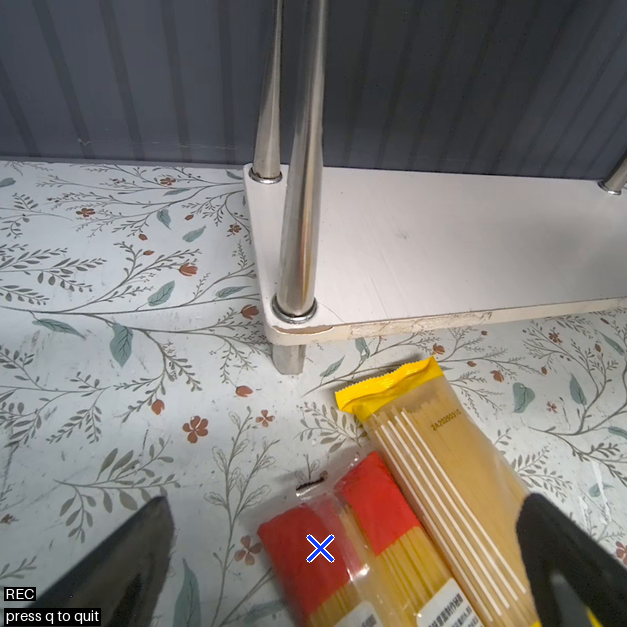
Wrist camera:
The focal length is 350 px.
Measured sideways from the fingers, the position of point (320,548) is 11 mm to the left.
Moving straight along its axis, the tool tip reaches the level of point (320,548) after 50 mm.
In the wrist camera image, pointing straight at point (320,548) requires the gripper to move down.
